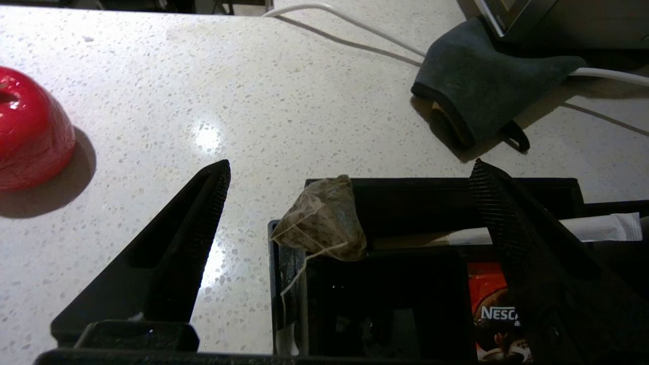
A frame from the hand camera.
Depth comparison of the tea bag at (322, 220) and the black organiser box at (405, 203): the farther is the black organiser box.
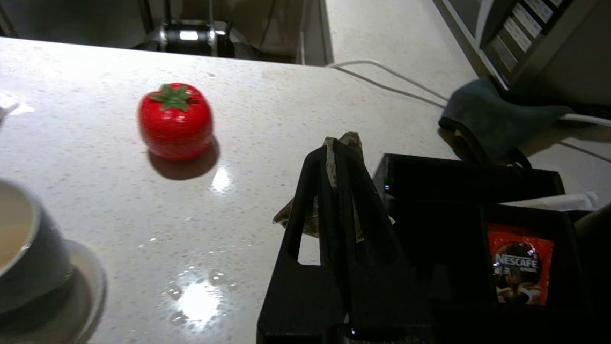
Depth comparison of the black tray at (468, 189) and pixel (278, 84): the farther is pixel (278, 84).
